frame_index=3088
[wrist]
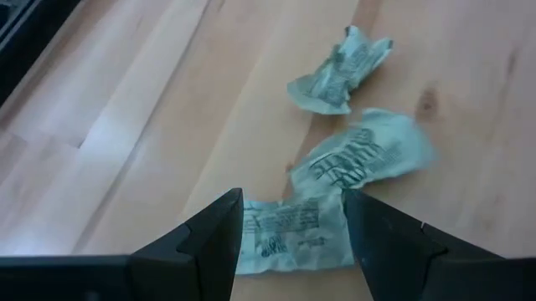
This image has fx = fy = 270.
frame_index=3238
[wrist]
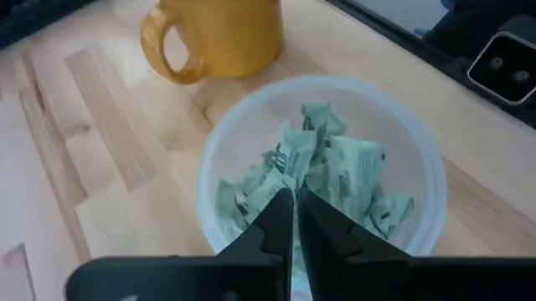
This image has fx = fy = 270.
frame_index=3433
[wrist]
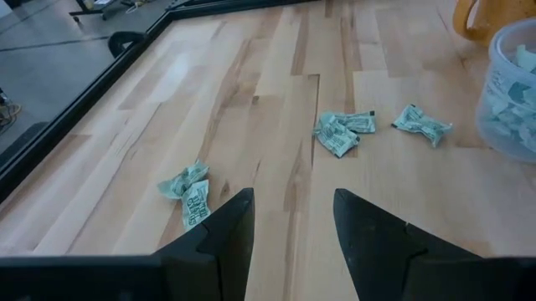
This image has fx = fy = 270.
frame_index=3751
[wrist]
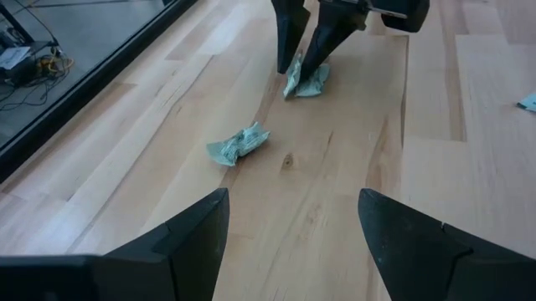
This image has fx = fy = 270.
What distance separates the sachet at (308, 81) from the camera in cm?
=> 27.0
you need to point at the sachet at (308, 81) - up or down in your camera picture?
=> up
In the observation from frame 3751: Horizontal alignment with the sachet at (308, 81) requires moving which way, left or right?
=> right
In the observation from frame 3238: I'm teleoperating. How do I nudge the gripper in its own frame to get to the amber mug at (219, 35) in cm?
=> left 5.1, up 7.0, forward 13.9
